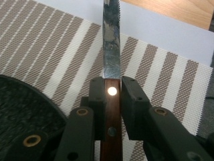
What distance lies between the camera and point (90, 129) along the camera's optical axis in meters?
0.056

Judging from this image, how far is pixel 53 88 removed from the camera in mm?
144

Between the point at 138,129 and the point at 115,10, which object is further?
the point at 115,10

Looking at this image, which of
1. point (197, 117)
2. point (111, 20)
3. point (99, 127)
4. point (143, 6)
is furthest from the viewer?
point (143, 6)

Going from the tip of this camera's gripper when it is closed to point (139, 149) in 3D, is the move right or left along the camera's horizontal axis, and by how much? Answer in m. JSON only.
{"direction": "right", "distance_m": 0.027}

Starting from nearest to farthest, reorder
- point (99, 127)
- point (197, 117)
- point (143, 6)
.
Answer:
point (99, 127) < point (197, 117) < point (143, 6)

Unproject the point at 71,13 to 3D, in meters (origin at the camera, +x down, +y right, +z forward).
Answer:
(-0.080, -0.042, 0.171)

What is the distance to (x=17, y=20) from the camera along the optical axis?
16.5cm

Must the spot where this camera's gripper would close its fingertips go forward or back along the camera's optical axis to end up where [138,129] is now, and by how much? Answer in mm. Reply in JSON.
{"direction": "back", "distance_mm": 40}

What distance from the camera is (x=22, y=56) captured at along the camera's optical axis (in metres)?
0.152

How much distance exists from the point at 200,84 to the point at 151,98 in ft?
0.175

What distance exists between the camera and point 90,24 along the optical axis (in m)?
0.168

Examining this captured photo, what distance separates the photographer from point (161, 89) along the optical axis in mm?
150

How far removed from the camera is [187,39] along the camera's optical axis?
0.168 metres

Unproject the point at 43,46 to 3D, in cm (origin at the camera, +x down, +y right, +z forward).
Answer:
(-3.7, -7.1, 15.7)

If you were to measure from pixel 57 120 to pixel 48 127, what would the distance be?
0.010 metres

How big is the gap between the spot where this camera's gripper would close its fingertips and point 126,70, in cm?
4.7

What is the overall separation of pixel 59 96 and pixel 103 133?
0.084m

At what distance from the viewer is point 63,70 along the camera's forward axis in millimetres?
150

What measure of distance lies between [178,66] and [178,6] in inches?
3.99

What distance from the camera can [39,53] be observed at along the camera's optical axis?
154mm

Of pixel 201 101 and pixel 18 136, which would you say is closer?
pixel 18 136

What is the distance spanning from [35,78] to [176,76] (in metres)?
0.147

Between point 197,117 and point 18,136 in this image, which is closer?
point 18,136

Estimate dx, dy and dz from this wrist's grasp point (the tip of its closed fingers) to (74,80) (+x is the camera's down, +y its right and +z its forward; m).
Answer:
(-0.007, -0.036, 0.035)

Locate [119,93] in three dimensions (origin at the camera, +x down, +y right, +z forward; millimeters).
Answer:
(8, 7, 89)
